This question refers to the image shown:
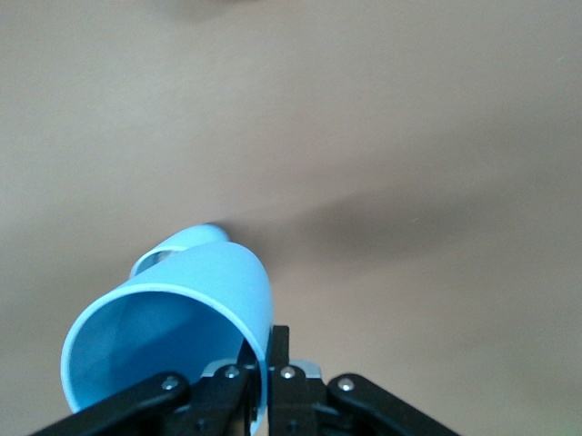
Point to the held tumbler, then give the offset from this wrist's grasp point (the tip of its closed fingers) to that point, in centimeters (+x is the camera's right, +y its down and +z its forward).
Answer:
(167, 337), offset (-6.0, 0.7, 3.5)

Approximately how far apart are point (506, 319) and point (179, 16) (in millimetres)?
481

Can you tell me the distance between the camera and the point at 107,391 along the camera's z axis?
158mm

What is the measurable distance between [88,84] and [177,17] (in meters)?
0.115

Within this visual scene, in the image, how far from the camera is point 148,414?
9.8cm

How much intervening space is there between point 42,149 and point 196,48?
0.663 feet

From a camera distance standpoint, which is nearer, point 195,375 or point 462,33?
point 195,375

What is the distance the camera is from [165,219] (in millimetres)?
392

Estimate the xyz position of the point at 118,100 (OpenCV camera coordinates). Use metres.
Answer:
(-0.179, -0.122, 0.359)

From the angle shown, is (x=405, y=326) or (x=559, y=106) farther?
(x=405, y=326)

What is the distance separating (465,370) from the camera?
1.415ft

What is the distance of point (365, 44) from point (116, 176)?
0.954ft

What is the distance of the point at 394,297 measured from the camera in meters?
0.407

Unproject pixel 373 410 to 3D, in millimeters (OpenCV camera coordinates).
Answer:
(22, 53, 97)

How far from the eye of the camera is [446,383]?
0.438 m

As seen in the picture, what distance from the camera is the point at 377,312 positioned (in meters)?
0.414

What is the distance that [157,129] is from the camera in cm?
36.5

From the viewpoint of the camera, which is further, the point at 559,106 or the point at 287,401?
the point at 559,106
